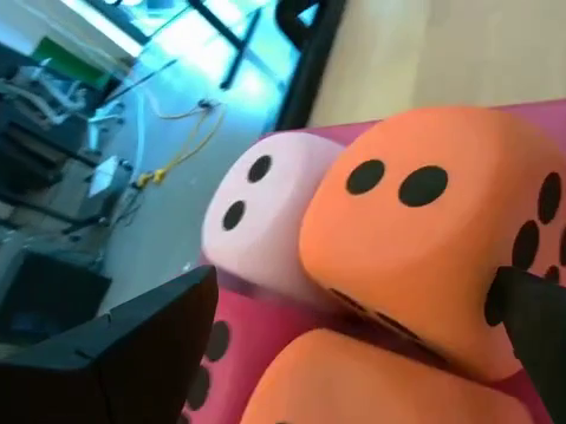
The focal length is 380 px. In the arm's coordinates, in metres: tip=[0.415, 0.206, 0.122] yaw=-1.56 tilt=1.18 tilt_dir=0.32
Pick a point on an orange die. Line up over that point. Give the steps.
Orange die: pixel (338, 382)
Where the gripper would land: (359, 288)
Error right in the image ≈ -0.018 m
Error up in the image ≈ -0.019 m
Image right, in the arm's axes = (cos(yaw), sin(yaw)) = (cos(-1.56), sin(-1.56)) = (0.011, -1.000)
Image up, in the arm's axes = (-sin(yaw), cos(yaw)) = (1.000, 0.011)
Move = error right * image right + error up * image up = -0.018 * (0.011, -1.000) + (-0.019) * (1.000, 0.011) = (-0.019, 0.018) m
Target = tip + move = (0.415, 0.206) + (-0.019, 0.018) = (0.396, 0.224) m
Length of the move = sqrt((-0.019)^2 + 0.018^2) = 0.026 m
Already lined up (within 0.02 m)? 0.026 >= 0.02, so no
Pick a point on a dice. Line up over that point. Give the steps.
Dice: pixel (446, 202)
Where the gripper would land: (359, 288)
Error right in the image ≈ 0.031 m
Error up in the image ≈ 0.016 m
Image right, in the arm's axes = (cos(yaw), sin(yaw)) = (cos(-1.56), sin(-1.56)) = (0.011, -1.000)
Image up, in the arm's axes = (-sin(yaw), cos(yaw)) = (1.000, 0.011)
Move = error right * image right + error up * image up = 0.031 * (0.011, -1.000) + 0.016 * (1.000, 0.011) = (0.016, -0.031) m
Target = tip + move = (0.415, 0.206) + (0.016, -0.031) = (0.431, 0.175) m
Length of the move = sqrt(0.016^2 + (-0.031)^2) = 0.035 m
Already lined up (within 0.02 m)? 0.035 >= 0.02, so no
